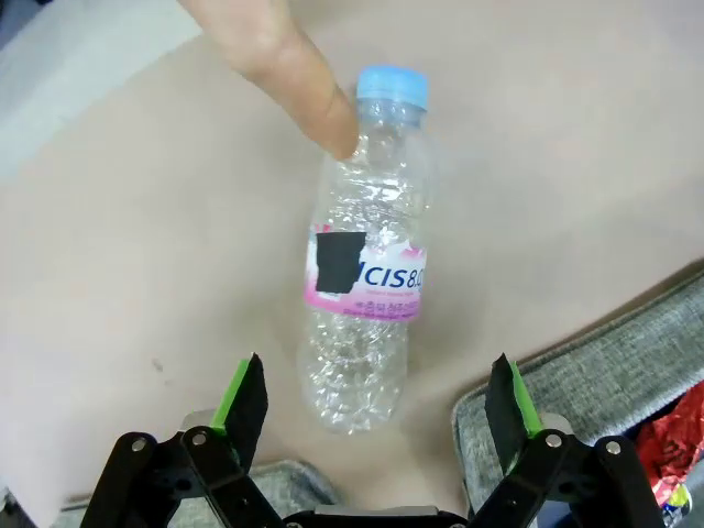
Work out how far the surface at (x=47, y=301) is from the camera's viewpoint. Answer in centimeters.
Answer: Somewhere near 21.7 cm.
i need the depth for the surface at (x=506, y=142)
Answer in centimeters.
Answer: About 19.5 cm.
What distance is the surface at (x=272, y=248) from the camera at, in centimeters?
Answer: I'd say 20.8 cm.
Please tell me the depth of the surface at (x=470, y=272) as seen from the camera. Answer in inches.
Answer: It's 8.2 in away.
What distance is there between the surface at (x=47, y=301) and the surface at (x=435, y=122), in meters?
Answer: Straight line: 0.272 m.
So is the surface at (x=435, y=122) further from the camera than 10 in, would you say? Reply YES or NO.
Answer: NO
